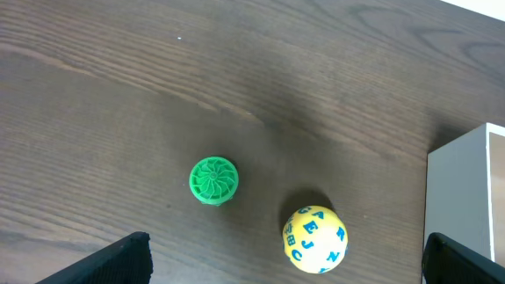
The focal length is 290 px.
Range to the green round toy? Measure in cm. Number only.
30.6
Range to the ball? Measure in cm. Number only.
26.5
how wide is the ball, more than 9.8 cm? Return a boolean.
false
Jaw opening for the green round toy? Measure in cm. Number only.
5.1
